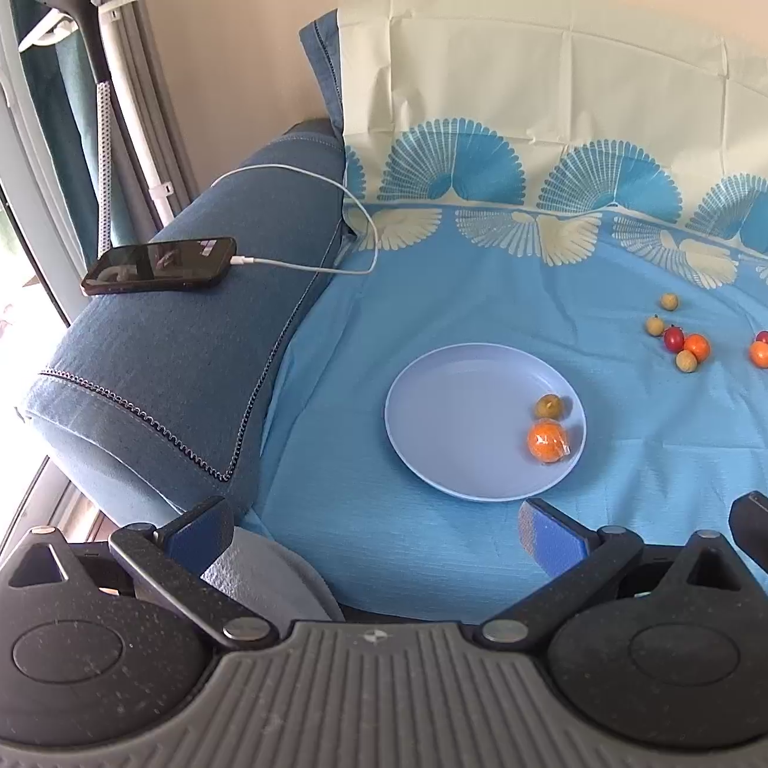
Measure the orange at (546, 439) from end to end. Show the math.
Actual size ≈ 4.0 cm
Edges: (543, 418), (551, 462)
Apparent size = sqrt((551 - 543)^2 + (462 - 418)^2) = 45 px
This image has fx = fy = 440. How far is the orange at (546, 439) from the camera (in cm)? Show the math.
Distance from the camera = focal length * actual size / apparent size = 440 * 4.0 / 45 = 39.1 cm
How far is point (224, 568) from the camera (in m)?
0.276
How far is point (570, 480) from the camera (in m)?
0.373
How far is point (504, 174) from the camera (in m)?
0.672
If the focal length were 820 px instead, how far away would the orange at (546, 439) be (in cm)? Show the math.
Distance from the camera = focal length * actual size / apparent size = 820 * 4.0 / 45 = 72.9 cm
